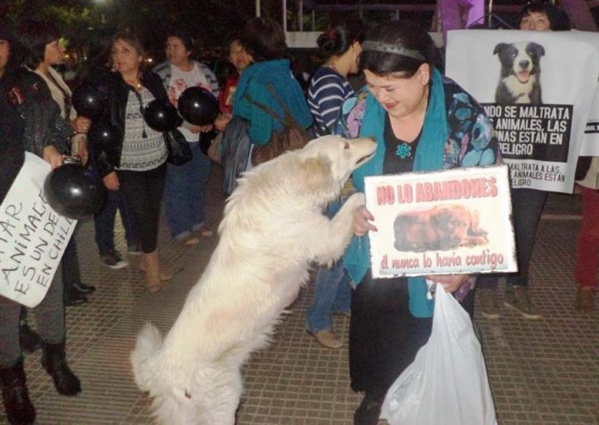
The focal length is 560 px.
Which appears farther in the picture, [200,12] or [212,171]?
[200,12]

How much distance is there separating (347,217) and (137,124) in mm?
2740

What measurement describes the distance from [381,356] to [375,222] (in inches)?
33.5

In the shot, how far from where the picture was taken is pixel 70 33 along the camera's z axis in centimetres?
2384

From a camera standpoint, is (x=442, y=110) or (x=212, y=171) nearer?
(x=442, y=110)

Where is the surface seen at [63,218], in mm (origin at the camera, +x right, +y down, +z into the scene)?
(-1431, 39, 3393)

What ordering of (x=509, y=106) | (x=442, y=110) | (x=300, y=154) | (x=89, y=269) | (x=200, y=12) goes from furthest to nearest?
1. (x=200, y=12)
2. (x=89, y=269)
3. (x=509, y=106)
4. (x=300, y=154)
5. (x=442, y=110)

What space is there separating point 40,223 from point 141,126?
1.77 metres

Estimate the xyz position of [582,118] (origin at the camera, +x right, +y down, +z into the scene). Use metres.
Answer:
(1.99, -0.66, 3.95)

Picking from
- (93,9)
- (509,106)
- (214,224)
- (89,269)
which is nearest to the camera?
(509,106)

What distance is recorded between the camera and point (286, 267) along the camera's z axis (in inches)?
106

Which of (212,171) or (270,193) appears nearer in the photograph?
(270,193)

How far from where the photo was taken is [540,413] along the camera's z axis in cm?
333

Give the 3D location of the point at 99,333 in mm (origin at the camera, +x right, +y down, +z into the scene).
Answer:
(-1591, 961, 4453)

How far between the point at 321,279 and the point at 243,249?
1462 millimetres

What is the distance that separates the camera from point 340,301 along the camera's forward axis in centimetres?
457

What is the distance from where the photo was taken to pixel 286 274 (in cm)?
273

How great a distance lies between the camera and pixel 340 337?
429cm

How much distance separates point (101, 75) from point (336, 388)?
3.12m

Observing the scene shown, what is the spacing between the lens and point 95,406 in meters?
3.51

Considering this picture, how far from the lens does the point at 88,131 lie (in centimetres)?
442

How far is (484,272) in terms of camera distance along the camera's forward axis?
7.24ft

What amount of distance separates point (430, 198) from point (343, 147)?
60 cm
